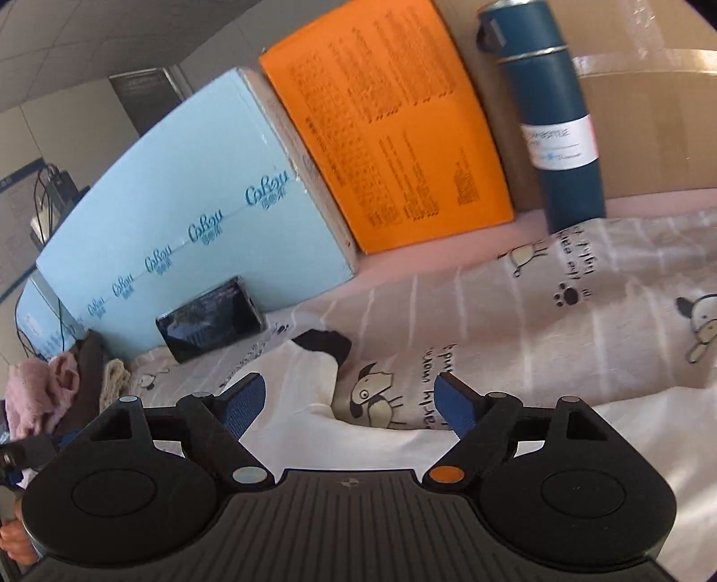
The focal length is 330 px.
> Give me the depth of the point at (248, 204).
33.9cm
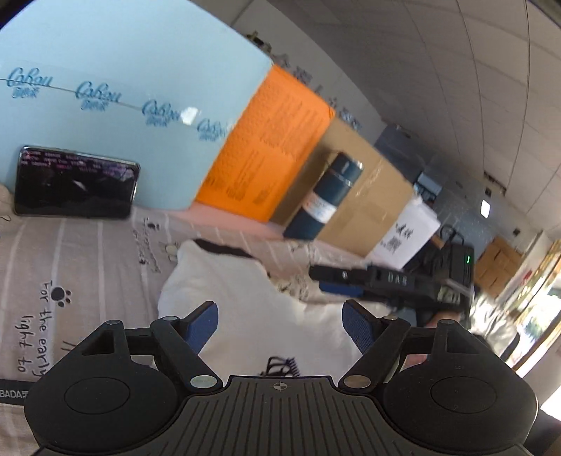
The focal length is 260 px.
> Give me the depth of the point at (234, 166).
45.8cm
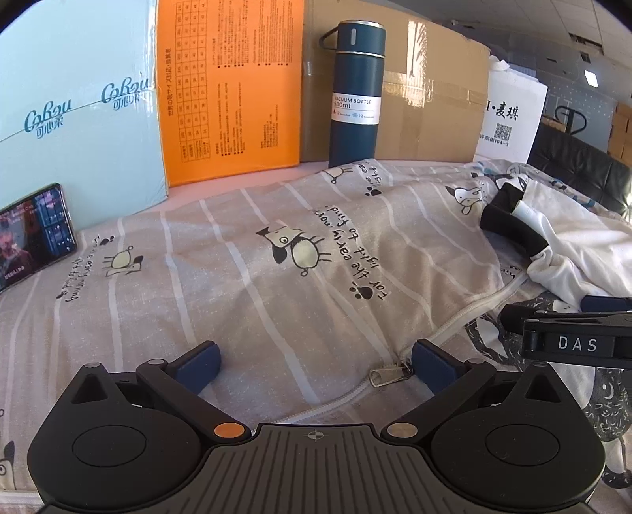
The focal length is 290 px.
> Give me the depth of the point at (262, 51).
29.8cm
